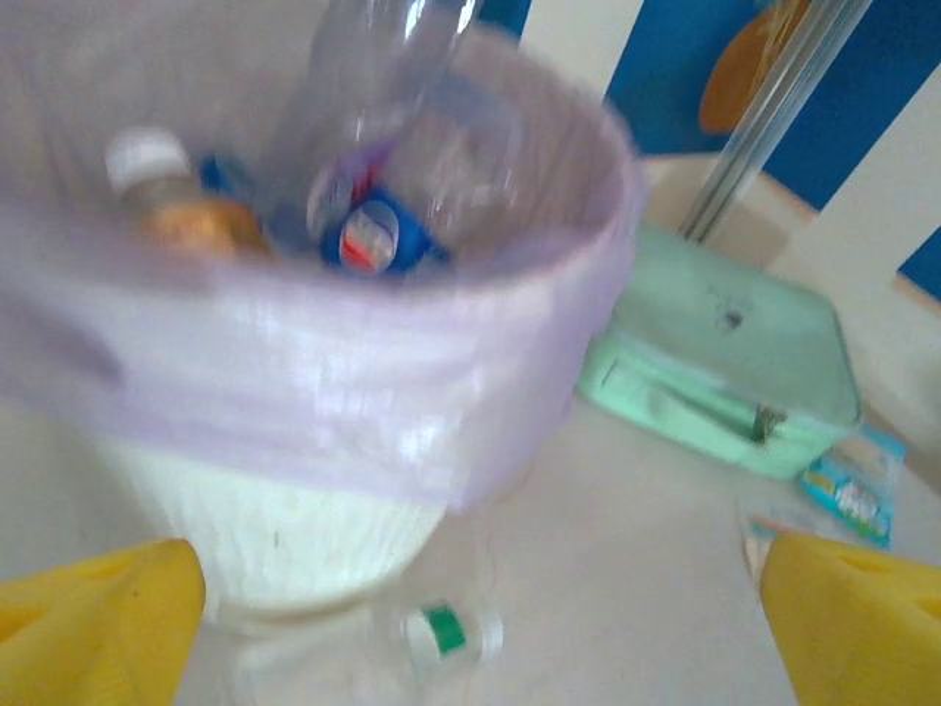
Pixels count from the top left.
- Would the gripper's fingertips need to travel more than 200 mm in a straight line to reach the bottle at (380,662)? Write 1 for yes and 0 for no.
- 1
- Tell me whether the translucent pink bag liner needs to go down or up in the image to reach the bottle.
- Down.
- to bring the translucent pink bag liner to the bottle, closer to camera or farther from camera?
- Farther.
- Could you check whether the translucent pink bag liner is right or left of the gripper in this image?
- Left.
